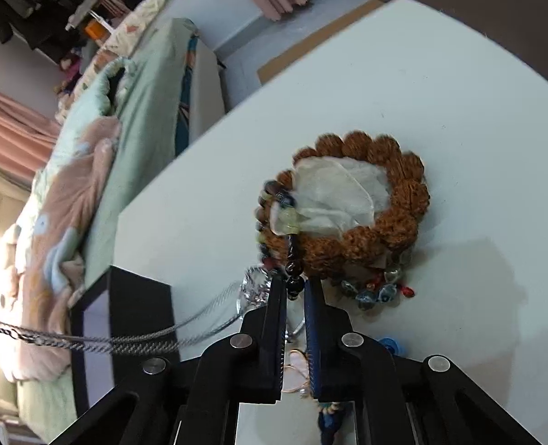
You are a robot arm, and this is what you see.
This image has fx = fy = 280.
Which of the point at <121, 280> and the point at <504, 329> is at the greater distance from the camera?
=> The point at <121, 280>.
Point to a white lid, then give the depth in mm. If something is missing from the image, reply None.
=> None
Where in the image can you see the black box? If something is missing from the image, reply None.
=> <137, 311>
Locate a sheer white pouch with one point. If something is missing from the image, reply None.
=> <339, 192>
